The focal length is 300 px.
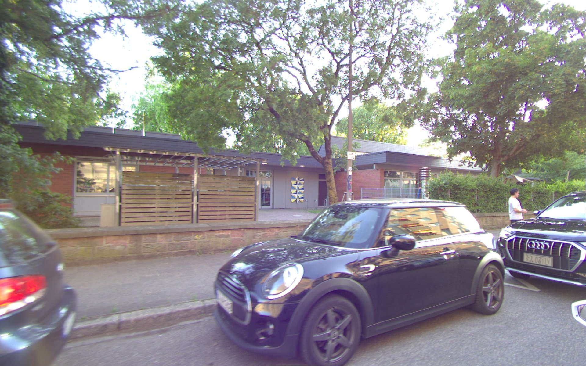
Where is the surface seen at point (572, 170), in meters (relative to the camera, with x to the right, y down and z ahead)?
(23.86, -1.25, 25.84)

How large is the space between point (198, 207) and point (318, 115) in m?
4.47

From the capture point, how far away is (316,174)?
23.8 m

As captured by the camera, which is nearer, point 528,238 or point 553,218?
point 528,238

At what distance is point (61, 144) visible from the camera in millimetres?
13886

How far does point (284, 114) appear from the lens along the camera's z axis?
7412 millimetres

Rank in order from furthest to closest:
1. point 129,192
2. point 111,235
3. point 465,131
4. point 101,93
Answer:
point 465,131 → point 129,192 → point 101,93 → point 111,235

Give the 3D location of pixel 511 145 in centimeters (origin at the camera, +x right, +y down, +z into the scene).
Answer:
(1071, -191, 1485)

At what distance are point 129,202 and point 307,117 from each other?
5.20 m

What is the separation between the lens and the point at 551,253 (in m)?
4.60

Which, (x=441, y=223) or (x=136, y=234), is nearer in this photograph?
(x=441, y=223)

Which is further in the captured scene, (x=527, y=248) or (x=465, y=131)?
(x=465, y=131)

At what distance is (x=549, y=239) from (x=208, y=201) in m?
7.93

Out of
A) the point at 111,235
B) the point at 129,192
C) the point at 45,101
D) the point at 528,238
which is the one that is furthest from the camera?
the point at 45,101

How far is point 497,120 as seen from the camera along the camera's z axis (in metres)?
13.6

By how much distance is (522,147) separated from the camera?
15.9m

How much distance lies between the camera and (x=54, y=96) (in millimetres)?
10509

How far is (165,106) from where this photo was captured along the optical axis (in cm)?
956

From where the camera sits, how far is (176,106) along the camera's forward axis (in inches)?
380

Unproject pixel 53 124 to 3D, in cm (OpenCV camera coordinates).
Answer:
(-802, -194, 999)

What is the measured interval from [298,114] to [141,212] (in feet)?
16.3

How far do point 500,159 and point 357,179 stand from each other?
8594mm

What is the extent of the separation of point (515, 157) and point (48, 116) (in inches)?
948
